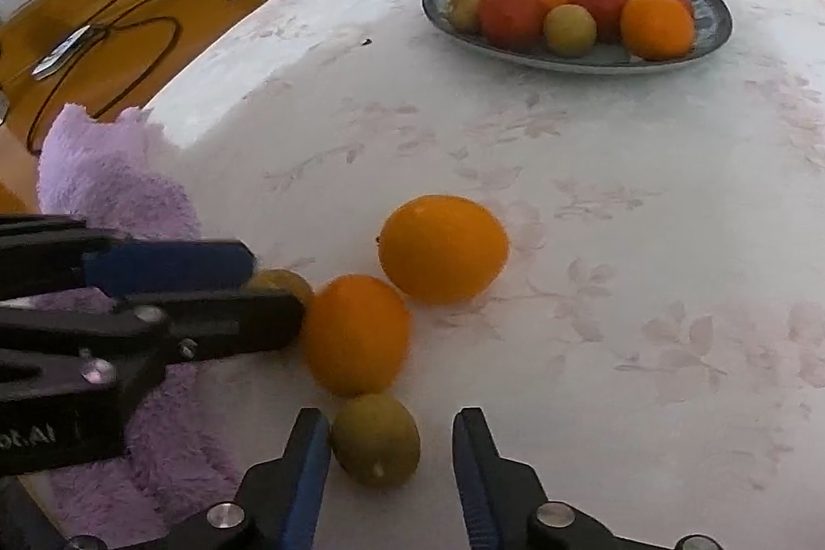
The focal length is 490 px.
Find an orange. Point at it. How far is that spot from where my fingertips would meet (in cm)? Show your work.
Where the fingertips would meet: at (398, 433), depth ≈ 12.9 cm
Orange: at (443, 248), depth ≈ 13.7 cm
Forward = object depth - fingertip depth = 13.7 - 12.9 = 0.8 cm
Right of the fingertips ≈ 1.3 cm
Down from the fingertips ≈ -5.0 cm
Distance = sqrt(forward^2 + right^2 + down^2) = sqrt(0.8^2 + 1.3^2 + (-5.0)^2) = 5.2 cm
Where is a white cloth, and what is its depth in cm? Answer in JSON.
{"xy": [767, 274], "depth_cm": 13.4}
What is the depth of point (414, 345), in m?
0.154
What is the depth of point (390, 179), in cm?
19.4
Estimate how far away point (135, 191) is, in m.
0.186
